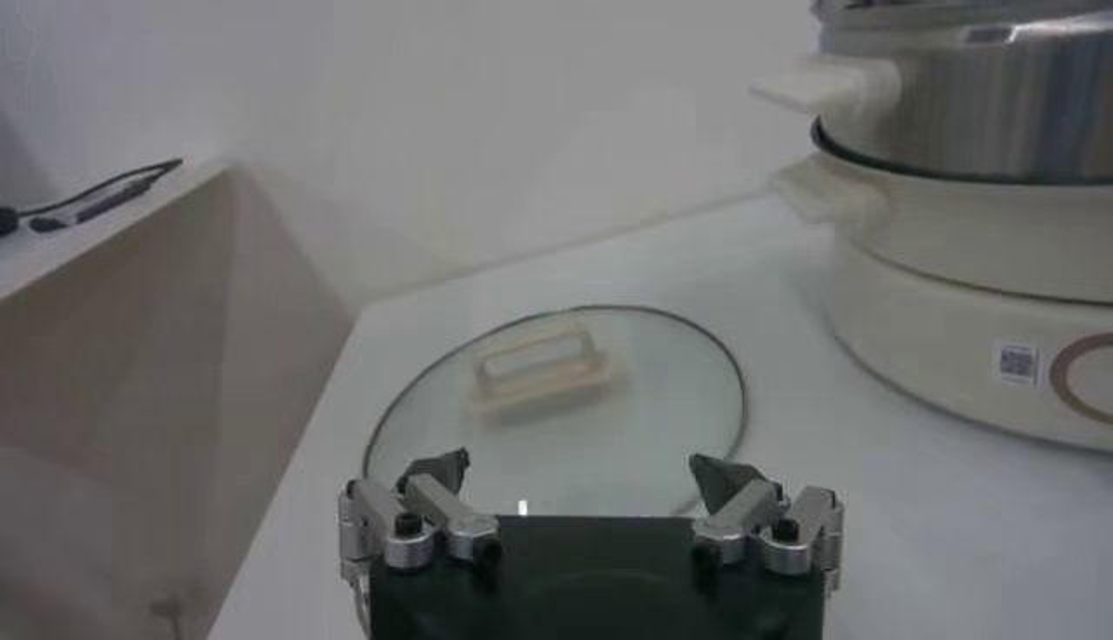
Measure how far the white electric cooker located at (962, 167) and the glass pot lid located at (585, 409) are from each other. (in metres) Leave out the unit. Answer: 0.261
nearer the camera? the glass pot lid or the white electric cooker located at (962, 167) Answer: white electric cooker
